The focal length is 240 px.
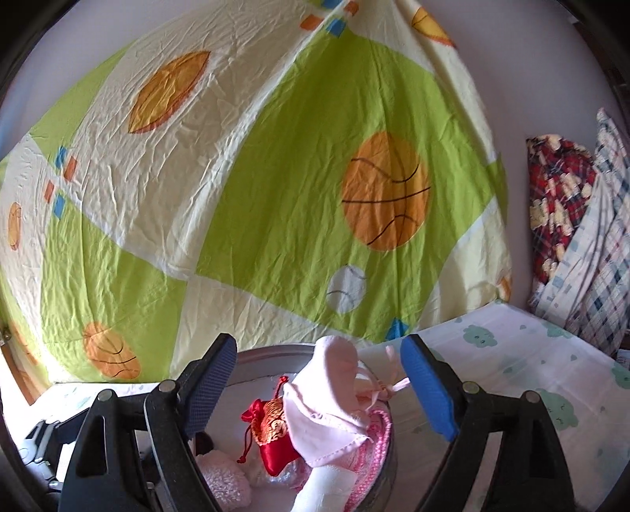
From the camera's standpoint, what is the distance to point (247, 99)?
0.844 feet

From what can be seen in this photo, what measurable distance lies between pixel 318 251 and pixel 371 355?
0.560 feet

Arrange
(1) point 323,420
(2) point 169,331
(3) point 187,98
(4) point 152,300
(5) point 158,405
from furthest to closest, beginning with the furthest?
(2) point 169,331
(4) point 152,300
(3) point 187,98
(1) point 323,420
(5) point 158,405

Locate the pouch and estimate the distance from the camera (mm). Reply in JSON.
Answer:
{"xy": [276, 433], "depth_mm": 154}

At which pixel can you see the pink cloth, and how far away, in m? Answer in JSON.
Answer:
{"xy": [335, 398], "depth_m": 0.138}

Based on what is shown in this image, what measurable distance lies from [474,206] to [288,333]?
0.342m

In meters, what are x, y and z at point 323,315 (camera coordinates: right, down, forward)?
(0.009, 0.065, 0.350)

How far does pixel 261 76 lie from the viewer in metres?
0.250

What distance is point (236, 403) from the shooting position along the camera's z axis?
0.275 metres

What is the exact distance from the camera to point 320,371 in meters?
0.150

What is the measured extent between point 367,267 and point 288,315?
0.440 feet

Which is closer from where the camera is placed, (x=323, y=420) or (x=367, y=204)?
(x=323, y=420)

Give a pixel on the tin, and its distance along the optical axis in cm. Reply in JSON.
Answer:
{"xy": [268, 358], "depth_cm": 30.7}

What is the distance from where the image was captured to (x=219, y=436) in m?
0.220

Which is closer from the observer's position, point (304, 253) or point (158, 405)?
point (158, 405)

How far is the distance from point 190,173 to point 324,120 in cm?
19.5

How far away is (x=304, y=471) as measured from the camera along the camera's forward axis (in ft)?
0.492

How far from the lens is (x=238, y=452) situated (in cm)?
18.1

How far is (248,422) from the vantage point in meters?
0.243

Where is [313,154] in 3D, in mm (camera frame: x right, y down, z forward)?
(-6, -157, 299)
